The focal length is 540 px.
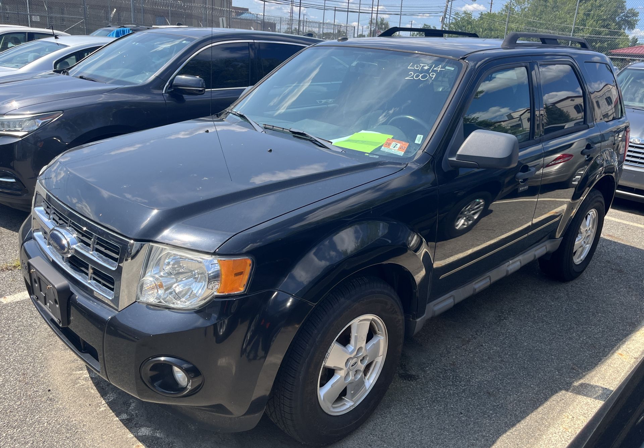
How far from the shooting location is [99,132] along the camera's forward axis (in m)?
4.73

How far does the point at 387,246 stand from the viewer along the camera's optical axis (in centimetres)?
246

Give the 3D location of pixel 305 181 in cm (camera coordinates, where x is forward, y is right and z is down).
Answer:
(244, -8, -19)

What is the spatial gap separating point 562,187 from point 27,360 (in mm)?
3618

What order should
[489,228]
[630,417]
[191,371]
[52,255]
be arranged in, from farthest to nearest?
[489,228] > [52,255] > [191,371] > [630,417]

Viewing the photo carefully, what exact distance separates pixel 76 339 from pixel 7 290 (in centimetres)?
177

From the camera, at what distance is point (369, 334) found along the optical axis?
2.64m

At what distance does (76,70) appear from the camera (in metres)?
5.74

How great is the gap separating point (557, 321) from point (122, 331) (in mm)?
3170

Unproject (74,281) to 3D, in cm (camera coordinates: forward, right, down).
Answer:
(230, -106, 25)

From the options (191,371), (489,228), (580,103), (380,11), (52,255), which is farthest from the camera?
(380,11)

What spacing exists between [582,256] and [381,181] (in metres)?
2.92

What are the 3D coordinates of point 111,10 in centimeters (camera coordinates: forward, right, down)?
(2969, -1164, -1181)

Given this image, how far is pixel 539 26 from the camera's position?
22.7 metres

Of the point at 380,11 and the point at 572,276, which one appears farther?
the point at 380,11

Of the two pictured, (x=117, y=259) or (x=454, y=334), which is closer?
(x=117, y=259)

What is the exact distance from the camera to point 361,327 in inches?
98.7

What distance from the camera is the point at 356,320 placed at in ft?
7.98

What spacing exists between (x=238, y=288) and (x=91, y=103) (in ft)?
11.2

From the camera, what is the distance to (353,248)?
2.30m

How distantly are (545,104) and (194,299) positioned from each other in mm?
2807

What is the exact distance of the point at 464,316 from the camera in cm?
392
